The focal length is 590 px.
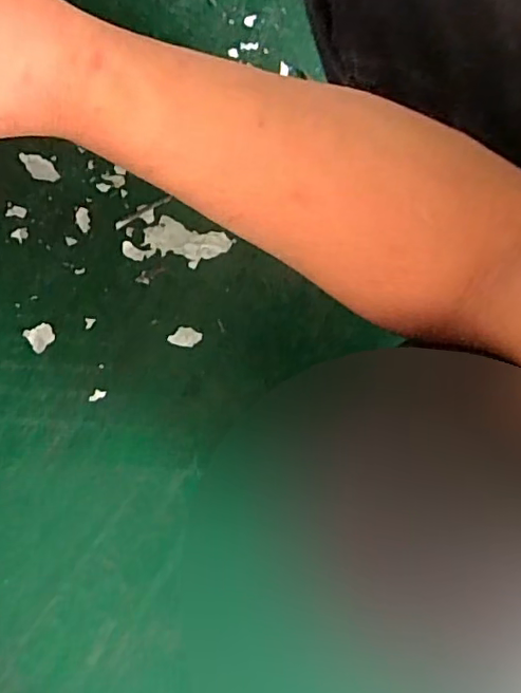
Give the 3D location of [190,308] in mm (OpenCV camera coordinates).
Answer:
(-85, -44, 676)

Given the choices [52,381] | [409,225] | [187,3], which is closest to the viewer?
[409,225]

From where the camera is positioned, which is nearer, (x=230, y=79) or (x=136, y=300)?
(x=230, y=79)

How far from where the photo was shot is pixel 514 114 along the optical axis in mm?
405

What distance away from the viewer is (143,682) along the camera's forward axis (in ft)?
1.810

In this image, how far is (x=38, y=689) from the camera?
53.0cm

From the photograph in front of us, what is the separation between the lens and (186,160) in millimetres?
242

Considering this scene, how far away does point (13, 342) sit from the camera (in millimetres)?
628

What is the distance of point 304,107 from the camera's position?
0.852 ft

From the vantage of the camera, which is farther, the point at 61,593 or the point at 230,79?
the point at 61,593

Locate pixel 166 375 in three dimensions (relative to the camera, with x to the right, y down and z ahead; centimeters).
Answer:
(-10.9, 3.2, 65.1)

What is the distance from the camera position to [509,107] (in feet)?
1.326

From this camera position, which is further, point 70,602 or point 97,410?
point 97,410

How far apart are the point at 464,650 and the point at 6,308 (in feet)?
2.263

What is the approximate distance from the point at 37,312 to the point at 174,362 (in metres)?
0.168

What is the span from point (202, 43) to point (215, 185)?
67.1 centimetres

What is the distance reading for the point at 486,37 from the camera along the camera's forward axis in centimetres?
38.6

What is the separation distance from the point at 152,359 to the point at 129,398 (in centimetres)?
5.2

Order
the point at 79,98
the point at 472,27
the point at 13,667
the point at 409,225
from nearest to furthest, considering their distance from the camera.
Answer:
the point at 79,98 → the point at 409,225 → the point at 472,27 → the point at 13,667

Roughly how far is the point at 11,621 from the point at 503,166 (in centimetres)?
55.5

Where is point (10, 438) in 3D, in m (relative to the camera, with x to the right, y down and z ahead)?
(-0.268, 0.098, 0.596)

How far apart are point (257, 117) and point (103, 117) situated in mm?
64

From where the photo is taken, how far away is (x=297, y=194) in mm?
260
